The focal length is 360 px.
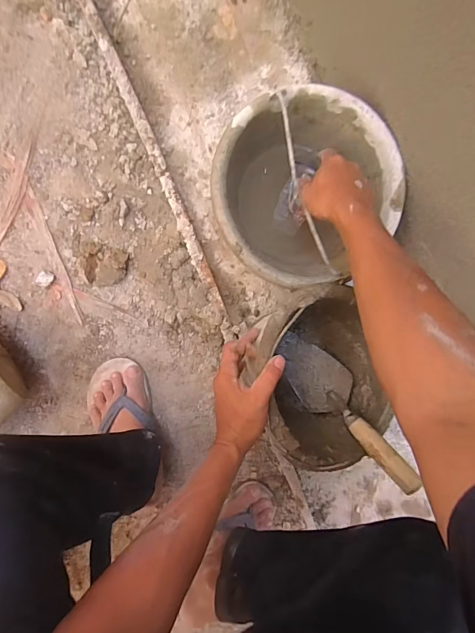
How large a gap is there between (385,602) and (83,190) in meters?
0.702

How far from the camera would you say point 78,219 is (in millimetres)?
630

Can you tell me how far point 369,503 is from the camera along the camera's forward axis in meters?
0.722

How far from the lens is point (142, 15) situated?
58.7 cm

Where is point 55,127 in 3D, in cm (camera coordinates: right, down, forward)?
(-30.6, -31.8, 60.7)

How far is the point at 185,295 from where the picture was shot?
61.8cm

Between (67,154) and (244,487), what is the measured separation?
2.270 feet

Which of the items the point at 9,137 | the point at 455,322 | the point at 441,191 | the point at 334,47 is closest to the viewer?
the point at 455,322

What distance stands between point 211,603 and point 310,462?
0.304 m

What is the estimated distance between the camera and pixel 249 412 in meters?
0.433

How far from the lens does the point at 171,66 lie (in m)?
0.600

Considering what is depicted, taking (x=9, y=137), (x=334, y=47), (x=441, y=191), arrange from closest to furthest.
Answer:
(x=441, y=191) → (x=334, y=47) → (x=9, y=137)

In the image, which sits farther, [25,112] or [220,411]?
[25,112]

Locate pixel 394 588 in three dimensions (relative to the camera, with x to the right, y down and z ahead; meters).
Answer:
(0.155, 0.269, 0.357)

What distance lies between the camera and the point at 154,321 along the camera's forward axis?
663 millimetres

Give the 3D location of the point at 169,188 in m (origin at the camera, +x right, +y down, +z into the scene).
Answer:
(-0.113, -0.212, 0.595)

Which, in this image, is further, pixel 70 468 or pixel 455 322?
pixel 70 468

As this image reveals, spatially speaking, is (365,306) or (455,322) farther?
(365,306)

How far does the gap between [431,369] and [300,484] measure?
0.510m

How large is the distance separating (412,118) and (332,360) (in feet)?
1.161

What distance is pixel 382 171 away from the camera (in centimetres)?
49.2

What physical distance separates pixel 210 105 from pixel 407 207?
363mm

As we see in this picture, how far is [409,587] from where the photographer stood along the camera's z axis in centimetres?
34.7
